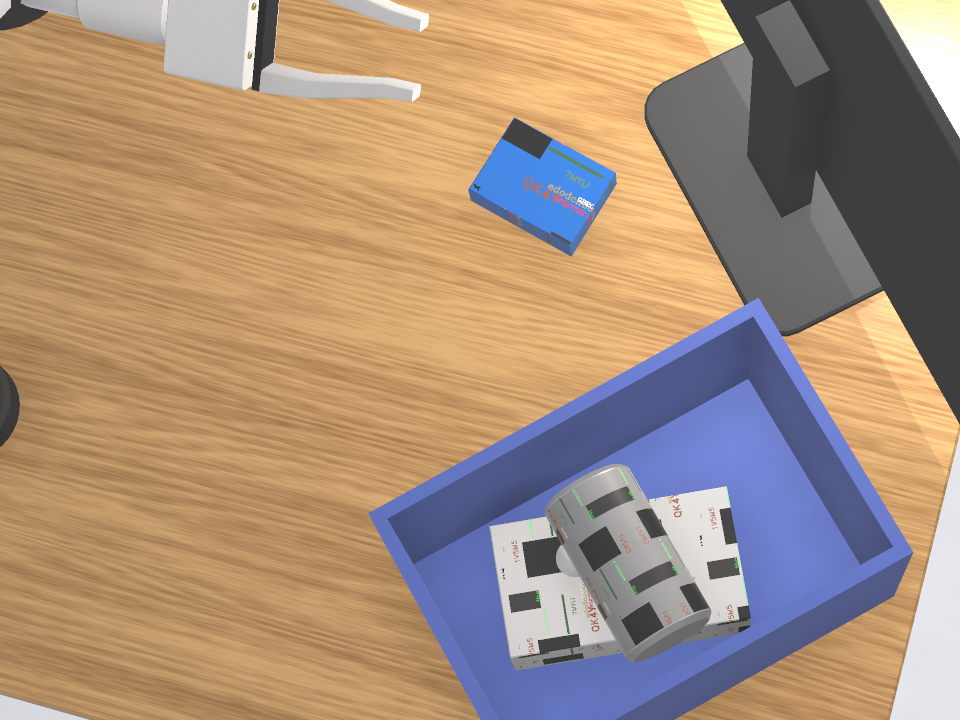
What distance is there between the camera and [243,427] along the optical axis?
6.295 ft

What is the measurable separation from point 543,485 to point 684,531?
118 mm

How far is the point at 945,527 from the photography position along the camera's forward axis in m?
2.61

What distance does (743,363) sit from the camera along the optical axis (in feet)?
6.05

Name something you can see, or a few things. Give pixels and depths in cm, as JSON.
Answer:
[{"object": "monitor", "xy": [822, 170], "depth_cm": 183.3}, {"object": "box", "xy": [542, 186], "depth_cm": 192.0}]

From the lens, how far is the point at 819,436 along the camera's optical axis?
1.73 m

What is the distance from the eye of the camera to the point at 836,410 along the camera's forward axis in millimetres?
1886

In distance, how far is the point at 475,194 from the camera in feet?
6.32

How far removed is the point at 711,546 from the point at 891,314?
0.24 m

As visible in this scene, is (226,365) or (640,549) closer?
(640,549)

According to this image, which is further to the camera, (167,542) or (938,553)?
(938,553)

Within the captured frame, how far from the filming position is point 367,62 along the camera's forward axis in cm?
198.6

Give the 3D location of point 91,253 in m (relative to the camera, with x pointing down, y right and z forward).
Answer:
(-0.081, -0.296, 1.964)

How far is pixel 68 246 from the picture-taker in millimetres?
1967

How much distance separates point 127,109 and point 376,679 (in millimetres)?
486

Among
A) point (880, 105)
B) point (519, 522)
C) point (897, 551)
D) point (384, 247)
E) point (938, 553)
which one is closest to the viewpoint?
point (880, 105)

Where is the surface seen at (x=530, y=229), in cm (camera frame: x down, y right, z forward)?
(-9.8, 3.8, 192.7)

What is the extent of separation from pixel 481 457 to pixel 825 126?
1.070 feet
